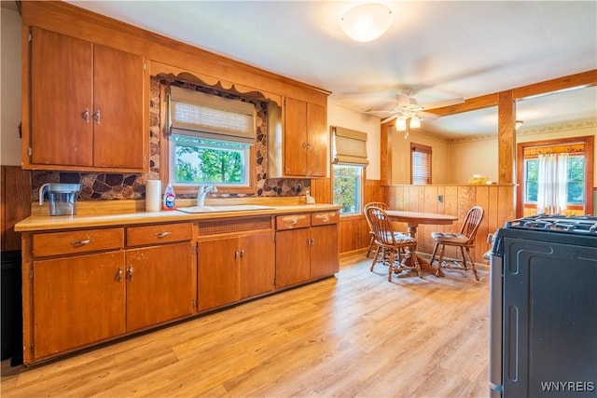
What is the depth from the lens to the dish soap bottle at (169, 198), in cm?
266.6
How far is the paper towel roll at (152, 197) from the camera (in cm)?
254.5
